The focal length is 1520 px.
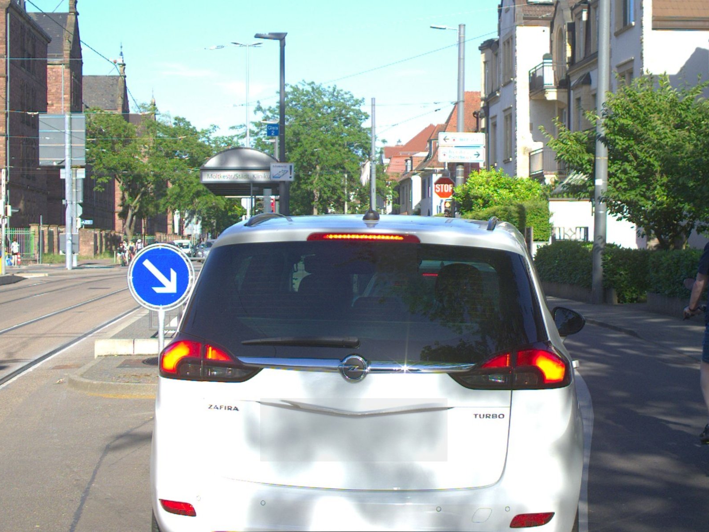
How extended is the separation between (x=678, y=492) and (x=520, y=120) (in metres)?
61.1

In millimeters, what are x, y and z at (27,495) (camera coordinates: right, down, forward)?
(-1950, 1359, 9039)

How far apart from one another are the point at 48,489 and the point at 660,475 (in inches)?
161

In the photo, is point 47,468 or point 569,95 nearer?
point 47,468

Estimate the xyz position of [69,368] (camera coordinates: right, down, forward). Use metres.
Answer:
(-3.36, 1.20, 17.90)

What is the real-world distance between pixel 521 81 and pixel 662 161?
36.4m

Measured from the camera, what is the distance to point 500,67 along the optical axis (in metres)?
75.9

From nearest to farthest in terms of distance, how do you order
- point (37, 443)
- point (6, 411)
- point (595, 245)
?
1. point (37, 443)
2. point (6, 411)
3. point (595, 245)

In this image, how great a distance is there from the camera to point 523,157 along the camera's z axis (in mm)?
68383

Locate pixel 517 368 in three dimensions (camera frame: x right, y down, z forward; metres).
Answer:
(0.63, 0.40, 5.89)

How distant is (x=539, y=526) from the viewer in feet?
18.9

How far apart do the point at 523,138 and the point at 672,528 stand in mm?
61517

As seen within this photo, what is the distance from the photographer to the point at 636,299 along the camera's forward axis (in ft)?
113

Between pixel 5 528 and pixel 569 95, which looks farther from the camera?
pixel 569 95

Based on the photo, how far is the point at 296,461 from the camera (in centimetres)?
586

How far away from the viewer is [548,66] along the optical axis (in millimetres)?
66881

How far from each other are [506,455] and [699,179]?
24.8 metres

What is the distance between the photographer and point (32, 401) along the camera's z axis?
14.1 meters

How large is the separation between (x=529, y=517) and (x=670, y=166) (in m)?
28.8

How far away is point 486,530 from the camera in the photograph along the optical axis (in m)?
5.70

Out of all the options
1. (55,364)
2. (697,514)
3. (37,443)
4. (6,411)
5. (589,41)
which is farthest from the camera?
(589,41)

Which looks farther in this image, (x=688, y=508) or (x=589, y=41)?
(x=589, y=41)

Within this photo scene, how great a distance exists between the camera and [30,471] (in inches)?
393
